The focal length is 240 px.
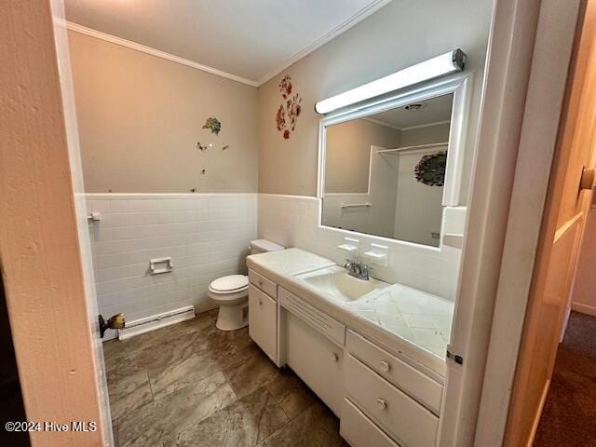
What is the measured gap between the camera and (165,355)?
6.02ft

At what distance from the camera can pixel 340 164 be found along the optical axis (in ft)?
5.83

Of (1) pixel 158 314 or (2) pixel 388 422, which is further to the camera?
(1) pixel 158 314

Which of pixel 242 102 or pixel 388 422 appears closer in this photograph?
pixel 388 422

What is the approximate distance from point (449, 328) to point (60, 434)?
3.68 ft

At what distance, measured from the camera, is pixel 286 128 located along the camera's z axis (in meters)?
2.16

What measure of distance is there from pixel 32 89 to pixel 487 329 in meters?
0.84

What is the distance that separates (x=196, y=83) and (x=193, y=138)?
48 centimetres

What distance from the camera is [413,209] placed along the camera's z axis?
1.37 m

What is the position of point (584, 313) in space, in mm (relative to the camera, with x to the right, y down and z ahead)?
(3025, 949, 2529)

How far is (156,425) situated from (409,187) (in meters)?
1.93

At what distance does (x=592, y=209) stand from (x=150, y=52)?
4.35 meters

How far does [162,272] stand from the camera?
85.2 inches

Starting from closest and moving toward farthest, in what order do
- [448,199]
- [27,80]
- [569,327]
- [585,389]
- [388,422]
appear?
1. [27,80]
2. [388,422]
3. [448,199]
4. [585,389]
5. [569,327]

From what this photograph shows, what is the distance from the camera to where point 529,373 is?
633 millimetres

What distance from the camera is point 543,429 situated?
1.29 metres

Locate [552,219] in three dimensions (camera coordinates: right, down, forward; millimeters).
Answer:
(518, -9, 487)

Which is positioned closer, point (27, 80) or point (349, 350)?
point (27, 80)

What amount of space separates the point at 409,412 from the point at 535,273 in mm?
734

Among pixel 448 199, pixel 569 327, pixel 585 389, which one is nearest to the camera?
pixel 448 199

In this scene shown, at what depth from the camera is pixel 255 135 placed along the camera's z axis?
2529 mm

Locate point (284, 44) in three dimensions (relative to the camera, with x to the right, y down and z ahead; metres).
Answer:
(-0.10, -1.36, 1.81)

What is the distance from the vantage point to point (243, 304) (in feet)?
7.26
